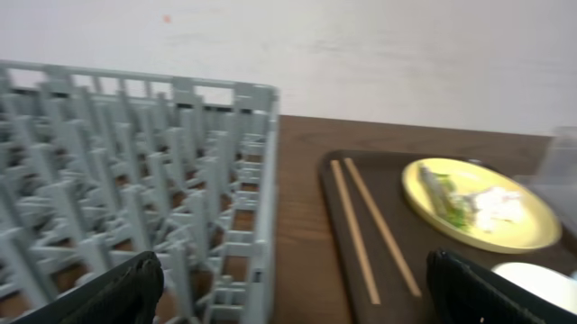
1. How far in front of the tool tip does the wooden chopstick at (377, 216) sit along the gripper's pointing direction, ignoring sideways offset?
A) 0.225 meters
B) 0.601 meters
C) 0.138 meters
D) 0.368 meters
A)
2. The plate at (519, 238) sideways from the fingers: how far?
A) right: 0.278 meters
B) left: 0.278 meters
A)
3. Can you see if the wooden chopstick at (377, 216) is left of the fingertips?
A) No
B) Yes
A)
4. Forward gap along the approach axis between gripper tips and the plate at (519, 238)?
A) 0.121 meters
B) 0.071 meters
C) 0.205 meters
D) 0.349 meters
C)
